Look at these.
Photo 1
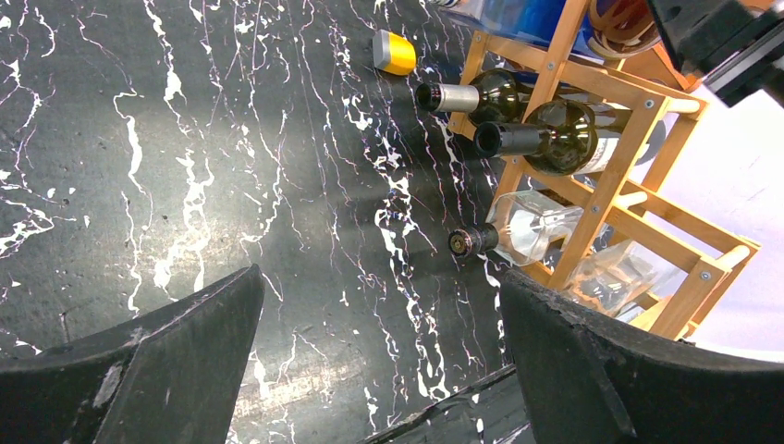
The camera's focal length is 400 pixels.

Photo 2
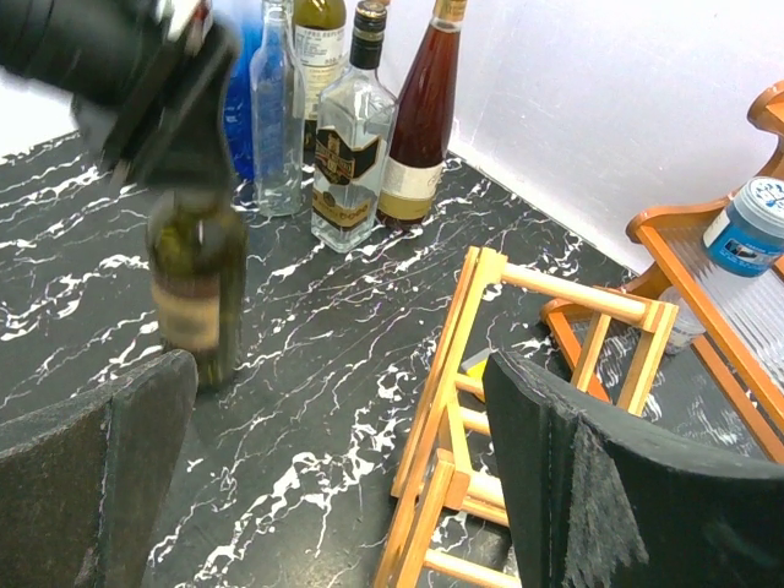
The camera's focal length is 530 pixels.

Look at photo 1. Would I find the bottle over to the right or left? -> right
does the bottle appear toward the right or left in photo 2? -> left
